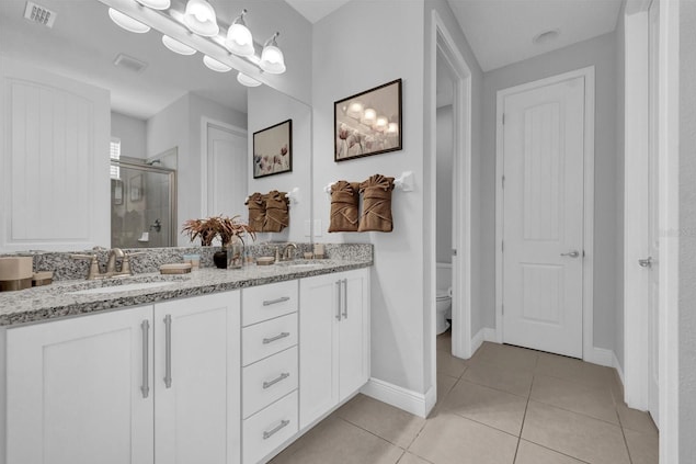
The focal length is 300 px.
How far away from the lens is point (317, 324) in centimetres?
149

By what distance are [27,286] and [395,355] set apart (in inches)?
65.8

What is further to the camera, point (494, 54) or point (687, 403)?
point (494, 54)

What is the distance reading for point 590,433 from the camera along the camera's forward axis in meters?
1.53

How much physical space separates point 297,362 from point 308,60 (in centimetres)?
204

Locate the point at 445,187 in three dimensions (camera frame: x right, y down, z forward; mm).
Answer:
(1182, -543, 3608)

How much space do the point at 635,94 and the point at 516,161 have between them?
0.98 metres

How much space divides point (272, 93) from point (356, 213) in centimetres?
98

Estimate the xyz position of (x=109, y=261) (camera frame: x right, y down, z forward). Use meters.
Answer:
(-1.01, 0.13, 1.26)

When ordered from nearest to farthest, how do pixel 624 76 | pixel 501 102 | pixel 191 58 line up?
pixel 191 58
pixel 624 76
pixel 501 102

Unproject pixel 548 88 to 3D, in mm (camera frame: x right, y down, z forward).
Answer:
(1738, -1243, 2580)

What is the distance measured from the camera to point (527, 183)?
2.65 metres

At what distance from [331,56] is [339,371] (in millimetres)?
2060

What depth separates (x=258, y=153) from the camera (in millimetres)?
1963

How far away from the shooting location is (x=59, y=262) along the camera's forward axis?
116cm

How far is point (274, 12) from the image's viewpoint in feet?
6.49

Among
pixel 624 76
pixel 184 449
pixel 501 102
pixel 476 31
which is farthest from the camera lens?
pixel 501 102

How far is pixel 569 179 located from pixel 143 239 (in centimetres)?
304

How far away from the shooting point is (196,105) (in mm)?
1628

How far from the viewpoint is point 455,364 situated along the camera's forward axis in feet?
7.73

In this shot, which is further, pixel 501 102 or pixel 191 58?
pixel 501 102

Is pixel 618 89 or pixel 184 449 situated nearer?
pixel 184 449

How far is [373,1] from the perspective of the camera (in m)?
1.89
